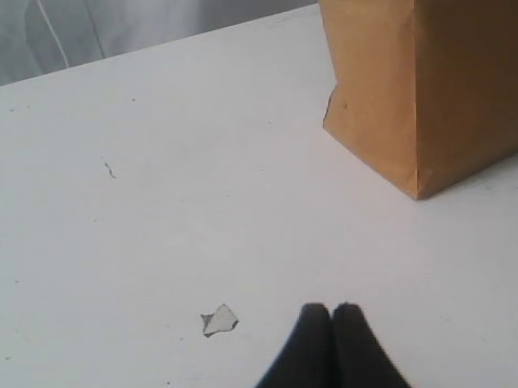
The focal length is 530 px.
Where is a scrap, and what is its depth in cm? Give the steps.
Position in the image: (219, 318)
Edge pixels: (202, 324), (235, 315)
Size in the image = sqrt((235 - 202)^2 + (324 - 315)^2) = 34 px
Real size: about 2.0 cm
Depth = focal length * real size / size in the image = 530 * 2.0 / 34 = 31.2 cm
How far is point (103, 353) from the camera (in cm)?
30.7
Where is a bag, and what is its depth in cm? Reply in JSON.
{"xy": [467, 62], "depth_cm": 35.2}
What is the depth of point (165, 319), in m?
0.325
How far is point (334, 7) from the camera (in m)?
0.374
